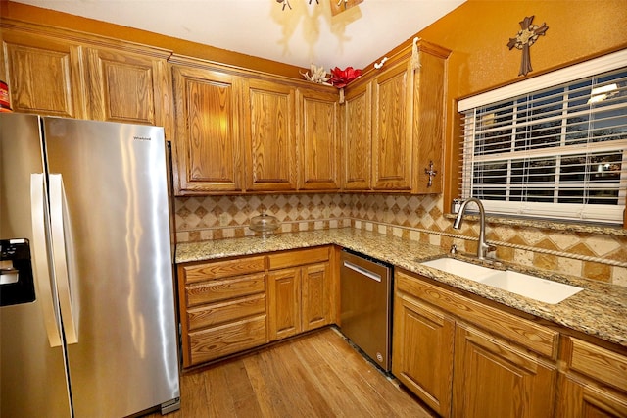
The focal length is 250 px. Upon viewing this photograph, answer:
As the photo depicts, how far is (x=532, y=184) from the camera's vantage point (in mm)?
1581

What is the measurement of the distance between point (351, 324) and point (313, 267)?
57cm

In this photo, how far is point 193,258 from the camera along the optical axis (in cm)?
179

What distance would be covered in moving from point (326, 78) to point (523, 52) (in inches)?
61.2

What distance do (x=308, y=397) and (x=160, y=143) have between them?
1813 millimetres

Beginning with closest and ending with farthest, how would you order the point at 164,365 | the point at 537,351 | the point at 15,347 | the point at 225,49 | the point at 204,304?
1. the point at 537,351
2. the point at 15,347
3. the point at 164,365
4. the point at 204,304
5. the point at 225,49

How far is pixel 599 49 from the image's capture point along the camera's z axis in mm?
1213

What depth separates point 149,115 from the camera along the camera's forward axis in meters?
1.76

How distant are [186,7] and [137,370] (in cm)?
235

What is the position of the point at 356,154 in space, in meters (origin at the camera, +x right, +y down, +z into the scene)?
(0.41, -0.52, 2.44)

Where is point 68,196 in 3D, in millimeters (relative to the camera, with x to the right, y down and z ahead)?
(-1189, -59, 1225)

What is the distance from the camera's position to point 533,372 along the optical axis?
3.29 ft

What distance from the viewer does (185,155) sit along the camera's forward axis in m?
1.95

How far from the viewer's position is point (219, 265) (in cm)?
189

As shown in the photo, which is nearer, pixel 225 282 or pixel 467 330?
pixel 467 330

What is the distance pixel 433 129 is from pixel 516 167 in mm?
589

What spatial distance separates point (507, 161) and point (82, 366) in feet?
9.18

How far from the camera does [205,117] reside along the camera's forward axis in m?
2.01

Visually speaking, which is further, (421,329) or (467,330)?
(421,329)

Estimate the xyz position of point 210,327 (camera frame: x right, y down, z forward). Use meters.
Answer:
(-0.77, 0.88, 1.89)

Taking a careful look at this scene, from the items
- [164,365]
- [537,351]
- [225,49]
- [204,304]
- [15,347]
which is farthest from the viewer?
[225,49]

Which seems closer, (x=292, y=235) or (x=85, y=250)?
(x=85, y=250)

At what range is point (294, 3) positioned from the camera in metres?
1.72
